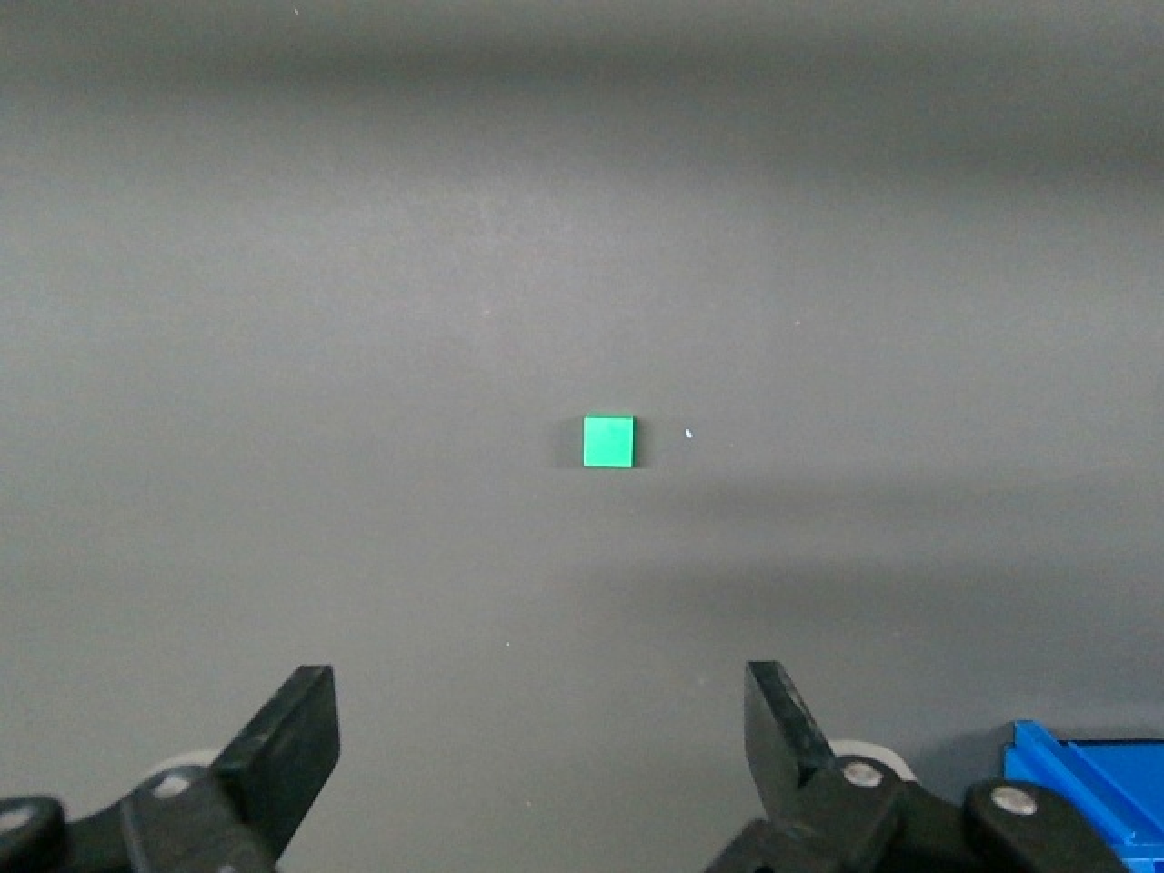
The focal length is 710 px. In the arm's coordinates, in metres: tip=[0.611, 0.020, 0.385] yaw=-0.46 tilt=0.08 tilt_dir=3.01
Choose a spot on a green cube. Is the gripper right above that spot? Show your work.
Green cube: at (608, 435)
Going straight down, the gripper lands at: (614, 466)
Offset right in the image ~ -0.003 m
Offset up in the image ~ 0.028 m
Image right, in the arm's axes = (cos(yaw), sin(yaw)) = (cos(-0.46), sin(-0.46)) = (0.896, -0.444)
Image up, in the arm's axes = (-sin(yaw), cos(yaw)) = (0.444, 0.896)
Move = offset right * image right + offset up * image up = -0.003 * (0.896, -0.444) + 0.028 * (0.444, 0.896) = (0.010, 0.026) m
Goal = tip + move = (0.611, 0.020) + (0.010, 0.026) = (0.621, 0.046) m
Distance to move = sqrt(0.010**2 + 0.026**2) = 0.028 m
Lined up (within 0.02 m)? 0.028 >= 0.02, so no
